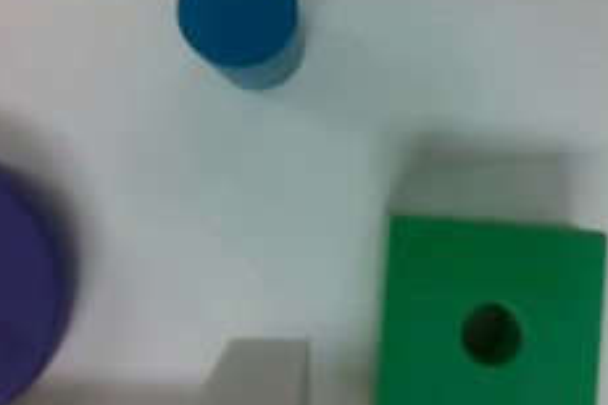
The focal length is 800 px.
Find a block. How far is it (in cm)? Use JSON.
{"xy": [493, 319], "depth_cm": 24.3}
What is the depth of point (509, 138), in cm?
25.4
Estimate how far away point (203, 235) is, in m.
0.249
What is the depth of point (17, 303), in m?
0.229
